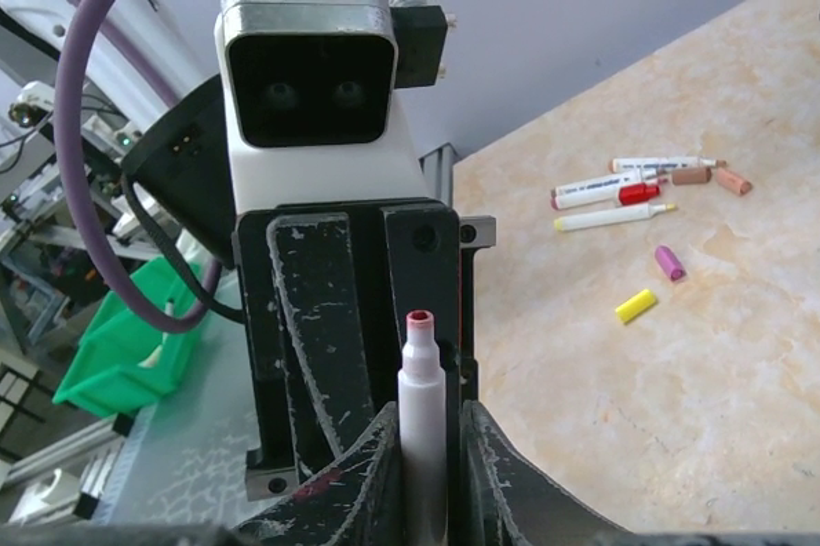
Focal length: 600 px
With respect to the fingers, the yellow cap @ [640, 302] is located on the right.
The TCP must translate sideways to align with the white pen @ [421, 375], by 0.2 cm to the left.
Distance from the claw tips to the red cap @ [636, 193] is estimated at 42.8 cm.
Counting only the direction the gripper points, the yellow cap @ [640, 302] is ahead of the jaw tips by 22.6 cm.
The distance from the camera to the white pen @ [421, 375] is 11.5 cm.
